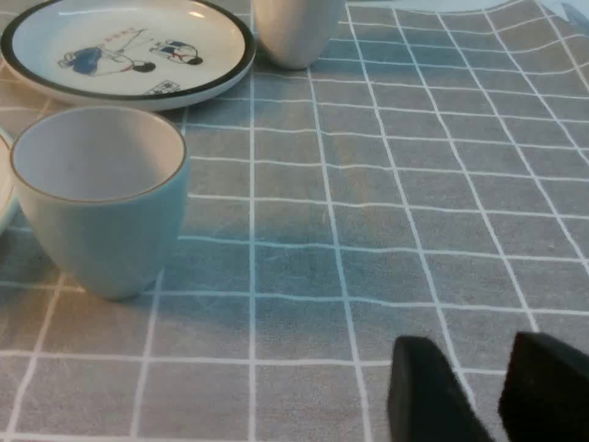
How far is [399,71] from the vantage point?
1.583 ft

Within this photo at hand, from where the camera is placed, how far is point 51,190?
25.3 cm

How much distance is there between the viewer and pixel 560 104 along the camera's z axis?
1.546 feet

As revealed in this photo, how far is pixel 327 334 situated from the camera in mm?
270

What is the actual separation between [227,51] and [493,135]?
214mm

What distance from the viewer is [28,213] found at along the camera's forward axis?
22.4 cm

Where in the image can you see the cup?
(103, 196)

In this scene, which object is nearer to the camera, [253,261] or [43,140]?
[43,140]

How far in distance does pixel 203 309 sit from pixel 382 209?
0.134 meters

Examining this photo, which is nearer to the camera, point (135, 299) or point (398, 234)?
point (135, 299)

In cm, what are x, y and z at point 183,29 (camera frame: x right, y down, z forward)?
(-9.4, -16.2, 47.3)

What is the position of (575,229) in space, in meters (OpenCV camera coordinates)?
(0.174, 0.006, 0.354)

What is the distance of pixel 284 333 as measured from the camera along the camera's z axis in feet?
0.877

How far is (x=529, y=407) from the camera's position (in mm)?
106

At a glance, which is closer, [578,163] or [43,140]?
[43,140]

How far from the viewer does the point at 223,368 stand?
0.816ft

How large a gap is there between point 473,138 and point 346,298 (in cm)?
19.5

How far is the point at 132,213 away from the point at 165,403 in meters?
0.082
